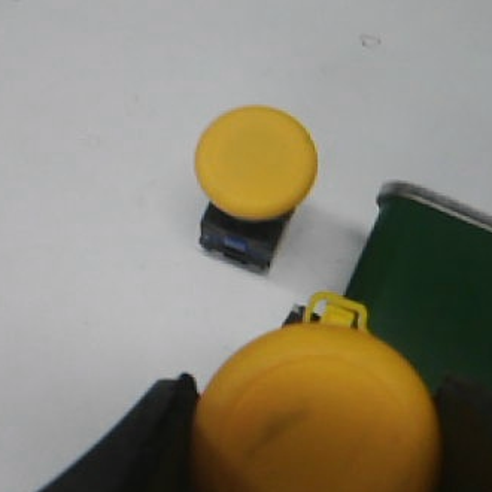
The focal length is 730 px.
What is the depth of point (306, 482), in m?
0.112
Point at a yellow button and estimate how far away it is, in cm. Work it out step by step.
Position in the image: (257, 157)
Endpoints: (196, 163), (316, 163)
Apparent span = 316 − 196 = 120 px
Actual span ≈ 3.8 cm
Depth = focal length × actual span / apparent span = 730 × 3.8 / 120 = 23.1 cm
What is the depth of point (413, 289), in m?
0.229
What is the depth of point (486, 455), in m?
0.099
